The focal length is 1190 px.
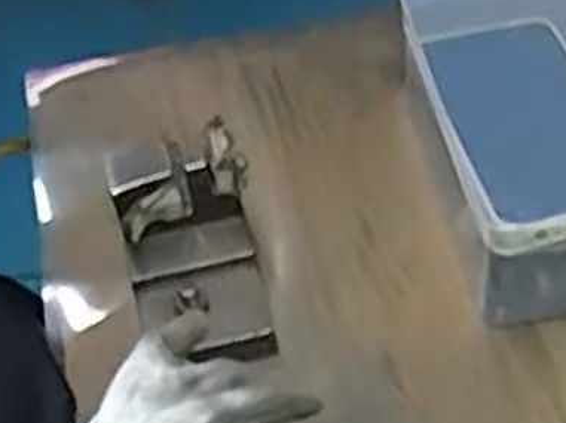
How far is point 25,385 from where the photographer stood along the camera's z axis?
53.2cm

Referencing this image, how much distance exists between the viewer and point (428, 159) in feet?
2.17

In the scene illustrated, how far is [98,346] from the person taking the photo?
0.59m

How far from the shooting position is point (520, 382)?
576mm

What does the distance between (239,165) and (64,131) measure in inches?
7.71

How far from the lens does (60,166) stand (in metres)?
0.67

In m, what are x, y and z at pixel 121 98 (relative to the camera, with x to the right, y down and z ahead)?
(-0.100, -0.069, 0.729)

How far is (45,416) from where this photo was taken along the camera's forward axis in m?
0.53

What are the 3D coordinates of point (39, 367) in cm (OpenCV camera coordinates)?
(-11.0, 7.0, 53.8)

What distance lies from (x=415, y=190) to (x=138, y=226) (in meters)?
0.16

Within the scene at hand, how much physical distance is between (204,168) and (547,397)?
0.19 m

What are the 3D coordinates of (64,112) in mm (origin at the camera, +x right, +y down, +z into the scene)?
(-136, -62, 734)

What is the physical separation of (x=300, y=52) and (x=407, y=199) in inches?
5.22

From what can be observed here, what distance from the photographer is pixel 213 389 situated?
51.1 cm

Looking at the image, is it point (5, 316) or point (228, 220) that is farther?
point (228, 220)

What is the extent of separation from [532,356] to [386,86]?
191 millimetres

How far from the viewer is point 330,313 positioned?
0.60 m

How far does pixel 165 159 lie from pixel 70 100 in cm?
18.3

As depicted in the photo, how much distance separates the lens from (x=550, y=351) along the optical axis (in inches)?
23.20
